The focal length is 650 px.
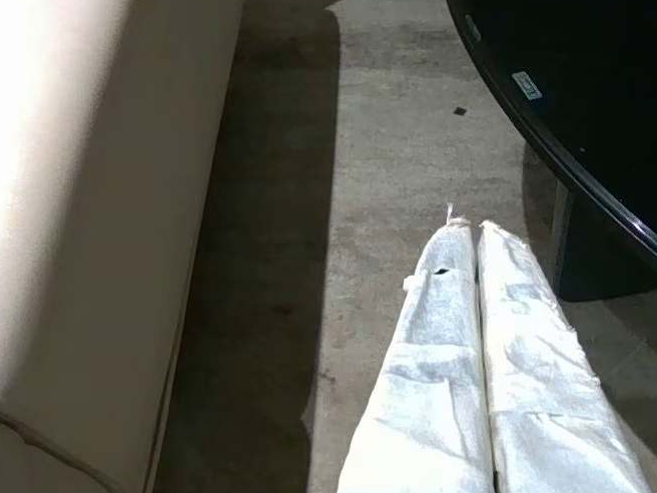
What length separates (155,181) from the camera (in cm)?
56.0

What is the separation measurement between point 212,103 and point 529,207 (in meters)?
0.444

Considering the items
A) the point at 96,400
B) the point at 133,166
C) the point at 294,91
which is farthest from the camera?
the point at 294,91

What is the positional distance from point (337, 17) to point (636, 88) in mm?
814

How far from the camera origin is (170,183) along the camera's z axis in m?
0.596

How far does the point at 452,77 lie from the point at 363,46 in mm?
161

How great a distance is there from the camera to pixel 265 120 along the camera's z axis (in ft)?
3.341

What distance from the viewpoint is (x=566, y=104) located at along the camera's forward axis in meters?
0.396

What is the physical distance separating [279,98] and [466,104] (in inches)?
11.41

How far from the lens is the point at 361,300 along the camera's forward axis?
2.717ft

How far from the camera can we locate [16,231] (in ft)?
1.264

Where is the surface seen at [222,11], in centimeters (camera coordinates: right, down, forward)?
(-11.9, -27.1, 78.8)

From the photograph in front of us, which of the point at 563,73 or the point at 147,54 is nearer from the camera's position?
the point at 563,73

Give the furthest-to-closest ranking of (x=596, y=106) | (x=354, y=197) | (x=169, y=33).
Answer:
(x=354, y=197) → (x=169, y=33) → (x=596, y=106)

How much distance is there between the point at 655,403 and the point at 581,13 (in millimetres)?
516

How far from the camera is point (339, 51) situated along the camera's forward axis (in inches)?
43.09

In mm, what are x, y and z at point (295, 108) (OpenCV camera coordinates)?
(-47, -211, 1028)

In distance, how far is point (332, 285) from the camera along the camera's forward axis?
0.845m

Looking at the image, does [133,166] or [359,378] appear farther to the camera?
[359,378]

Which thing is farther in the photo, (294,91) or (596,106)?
(294,91)

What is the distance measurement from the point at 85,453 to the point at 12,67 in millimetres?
248

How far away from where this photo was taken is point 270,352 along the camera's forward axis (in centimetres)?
79.9

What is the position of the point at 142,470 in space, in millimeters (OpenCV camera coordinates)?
(-148, 181, 541)
